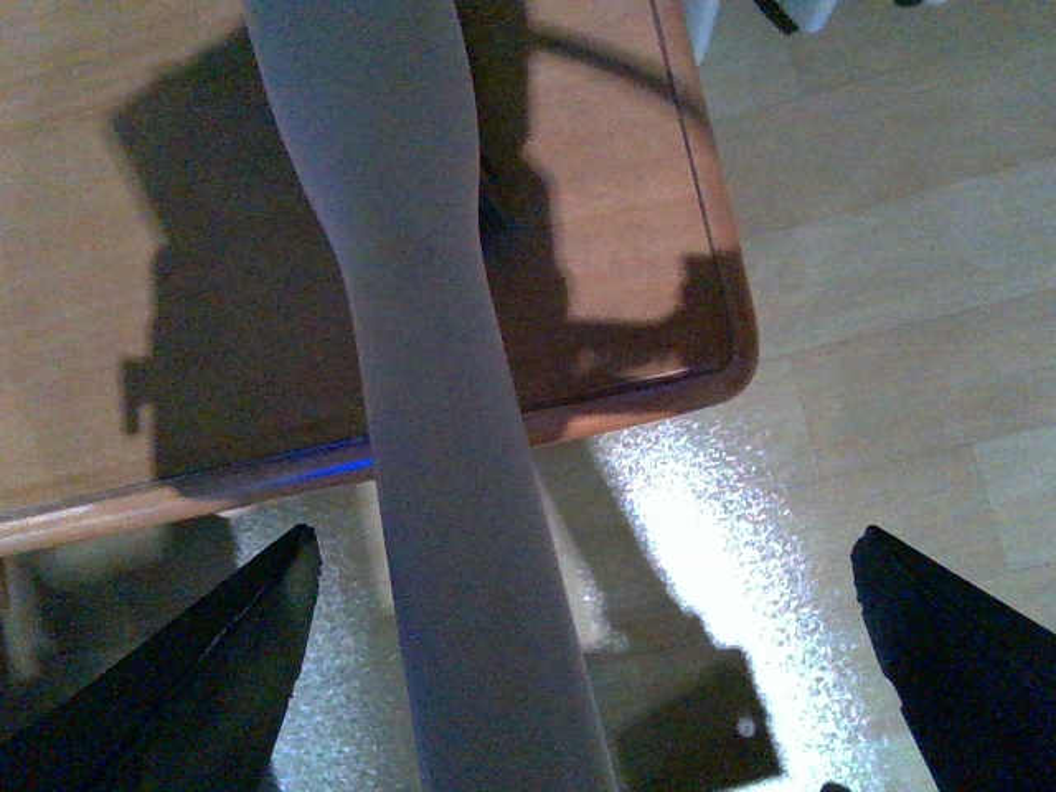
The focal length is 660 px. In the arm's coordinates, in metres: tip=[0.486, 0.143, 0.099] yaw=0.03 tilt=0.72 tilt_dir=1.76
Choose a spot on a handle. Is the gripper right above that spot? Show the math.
Handle: pixel (447, 429)
Going straight down, the gripper lands at: (612, 533)
Offset right in the picture ≈ -0.021 m
Offset up in the picture ≈ 0.019 m
Picture right, in the arm's axes = (cos(yaw), sin(yaw)) = (cos(0.03), sin(0.03)) = (1.000, 0.030)
Picture up, in the arm's axes = (-sin(yaw), cos(yaw)) = (-0.030, 1.000)
Move = offset right × picture right + offset up × picture up = -0.021 × (1.000, 0.030) + 0.019 × (-0.030, 1.000) = (-0.022, 0.018) m
Target = tip + move = (0.486, 0.143) + (-0.022, 0.018) = (0.464, 0.161) m
Distance to move = √((-0.022)² + 0.018²) = 0.028 m
Lined up (within 0.02 m)? 0.028 ≥ 0.02, so no
